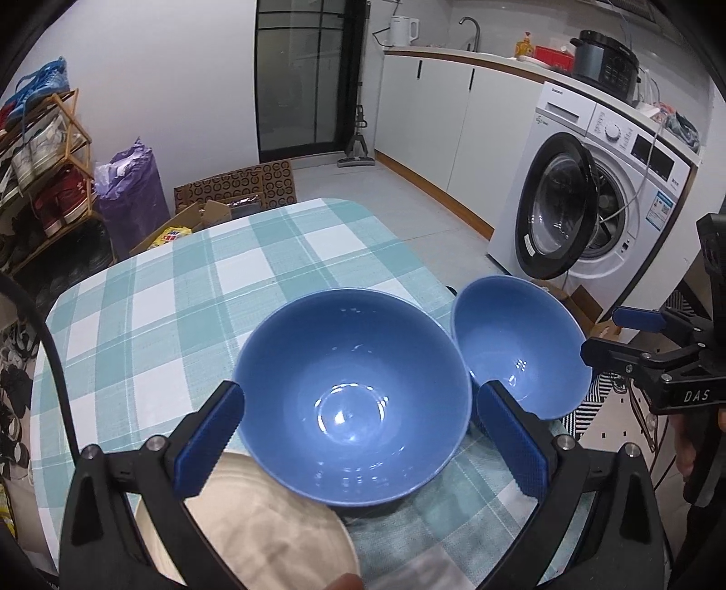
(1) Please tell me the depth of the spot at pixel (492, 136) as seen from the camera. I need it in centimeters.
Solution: 100.3 centimeters
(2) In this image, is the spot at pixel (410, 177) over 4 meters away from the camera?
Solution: no
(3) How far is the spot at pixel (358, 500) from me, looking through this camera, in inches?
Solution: 5.4 inches
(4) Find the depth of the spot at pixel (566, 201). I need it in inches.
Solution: 28.6 inches
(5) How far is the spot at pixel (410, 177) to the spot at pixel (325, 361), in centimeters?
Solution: 165.7 centimeters
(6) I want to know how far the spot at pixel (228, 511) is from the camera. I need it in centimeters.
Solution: 17.0 centimeters
